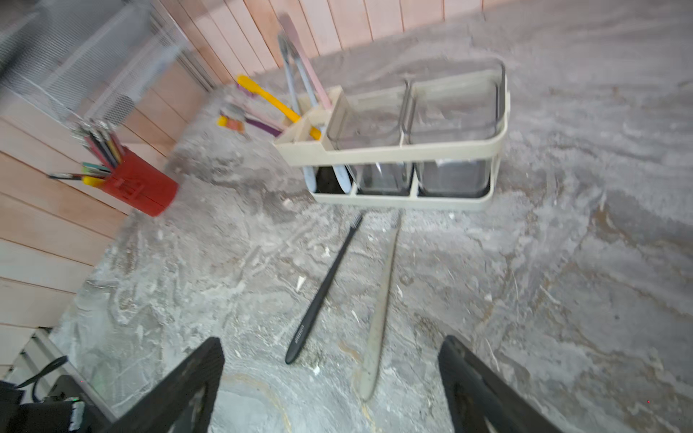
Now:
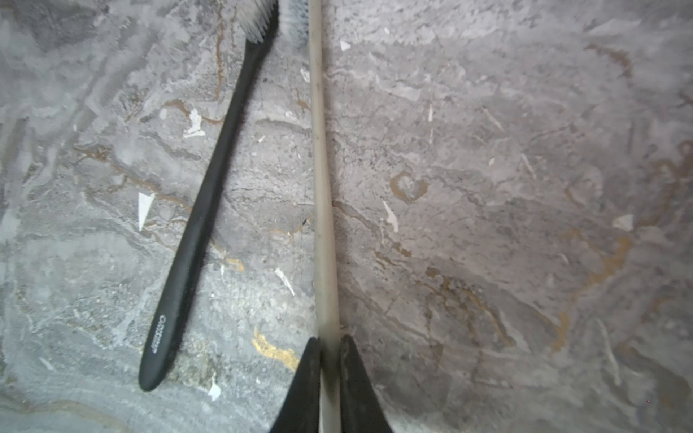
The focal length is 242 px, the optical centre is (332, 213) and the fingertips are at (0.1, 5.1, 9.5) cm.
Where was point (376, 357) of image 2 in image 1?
[393, 354]
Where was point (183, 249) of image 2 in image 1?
[315, 298]
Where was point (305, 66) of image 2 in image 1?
[369, 235]
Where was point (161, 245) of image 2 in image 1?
[304, 298]
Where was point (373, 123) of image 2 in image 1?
[393, 255]
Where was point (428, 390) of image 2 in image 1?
[416, 371]
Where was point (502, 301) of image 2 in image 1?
[445, 328]
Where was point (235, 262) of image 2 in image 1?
[334, 307]
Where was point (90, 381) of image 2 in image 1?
[256, 363]
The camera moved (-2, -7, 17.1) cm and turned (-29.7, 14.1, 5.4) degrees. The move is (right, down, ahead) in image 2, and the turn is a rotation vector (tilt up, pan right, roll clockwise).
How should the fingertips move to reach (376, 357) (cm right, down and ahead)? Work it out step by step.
Same point in image 1: (393, 354)
Lens distortion: small
Corrected for the turn = (393, 354) rotated by (29.7, -14.1, -5.4) degrees = (333, 210)
Shift in y = 210 - 357 = -147 px
Pixels from centre = 210 - 213 = -3 px
Depth = (focal length · move down - pixels from centre · move ahead) / shift = (242 · (-7) - (-3) · 17.1) / (-147) = (-1694 - (-51.3)) / (-147) = -1642.7 / (-147) = 11.2 cm
Right of the camera ≈ 2.0 cm
Down from the camera ≈ 6.2 cm
From the fingertips = (right, down, depth) - fingertips = (2.0, 6.2, 11.2) - (0.1, 5.1, 9.5) = (1.9, 1.1, 1.7) cm
Would closing now pinch that exact spot? maybe
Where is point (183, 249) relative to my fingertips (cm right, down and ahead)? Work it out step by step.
Same point in image 1: (315, 298)
Lens distortion: small, but non-square pixels can throw off triangulation
Estimated depth ≈ 11.6 cm
Right of the camera = (x - centre x) · depth / focal length = (183 - 332) · 11.6 / 242 = -7.1 cm
Down from the camera = (y - centre y) · depth / focal length = (249 - 213) · 11.6 / 242 = 1.7 cm
From the fingertips = (right, down, depth) - fingertips = (-7.1, 1.7, 11.6) - (0.1, 5.1, 9.5) = (-7.2, -3.4, 2.1) cm
Would closing now pinch that exact spot? no
